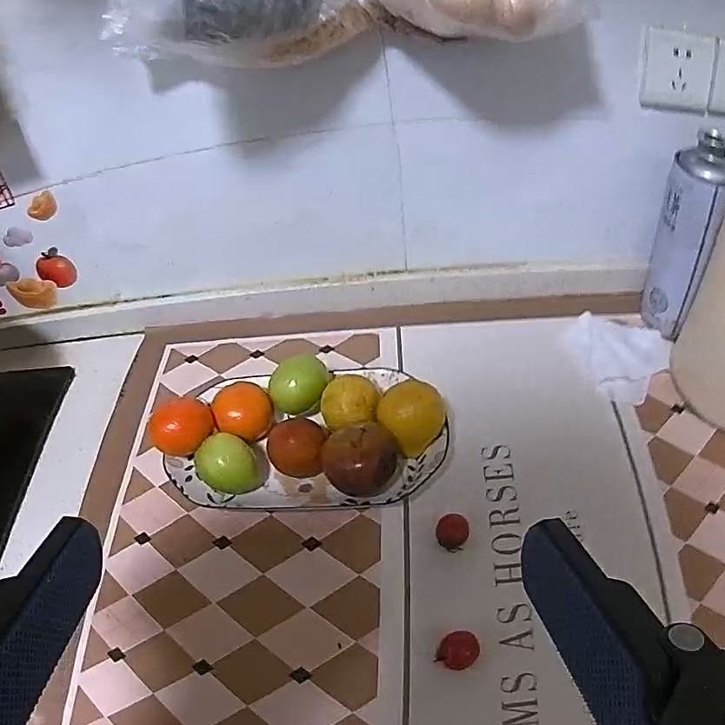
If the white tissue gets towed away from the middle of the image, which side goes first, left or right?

right

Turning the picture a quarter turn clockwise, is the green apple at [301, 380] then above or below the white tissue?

above

